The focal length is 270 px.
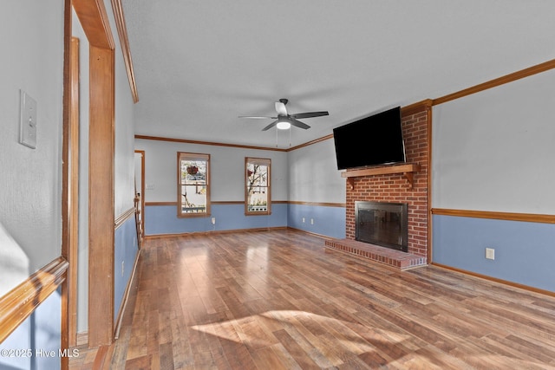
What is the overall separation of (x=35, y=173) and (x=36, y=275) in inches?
11.1

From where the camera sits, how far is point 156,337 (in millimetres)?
1955

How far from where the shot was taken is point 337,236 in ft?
18.6

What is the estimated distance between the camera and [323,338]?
1942 mm

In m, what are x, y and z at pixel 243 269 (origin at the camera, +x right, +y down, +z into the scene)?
(-0.46, 1.14, 3.60)

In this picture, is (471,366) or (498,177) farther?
(498,177)

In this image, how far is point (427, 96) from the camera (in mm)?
3662

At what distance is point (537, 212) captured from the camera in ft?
9.18

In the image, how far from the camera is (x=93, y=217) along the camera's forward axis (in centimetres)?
179

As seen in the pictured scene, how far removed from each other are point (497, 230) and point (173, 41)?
3.96 m

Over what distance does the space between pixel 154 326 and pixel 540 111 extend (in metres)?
4.21

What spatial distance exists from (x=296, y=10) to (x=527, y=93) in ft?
8.95

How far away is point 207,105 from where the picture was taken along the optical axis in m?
3.96

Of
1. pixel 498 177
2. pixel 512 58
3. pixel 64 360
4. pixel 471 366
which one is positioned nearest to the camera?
pixel 64 360

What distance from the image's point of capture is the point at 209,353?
1764 mm

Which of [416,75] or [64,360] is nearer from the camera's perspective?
[64,360]

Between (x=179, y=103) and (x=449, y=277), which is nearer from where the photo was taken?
(x=449, y=277)

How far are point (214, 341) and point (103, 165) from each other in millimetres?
1447

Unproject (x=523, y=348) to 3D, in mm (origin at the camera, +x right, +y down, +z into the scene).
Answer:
(1674, 1116, 1828)

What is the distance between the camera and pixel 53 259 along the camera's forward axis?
877 millimetres

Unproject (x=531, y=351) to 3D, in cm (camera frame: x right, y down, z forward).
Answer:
(170, 112, 180)

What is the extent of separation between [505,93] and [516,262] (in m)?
1.90

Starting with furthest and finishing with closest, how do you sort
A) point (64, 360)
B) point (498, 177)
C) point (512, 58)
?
point (498, 177) > point (512, 58) > point (64, 360)
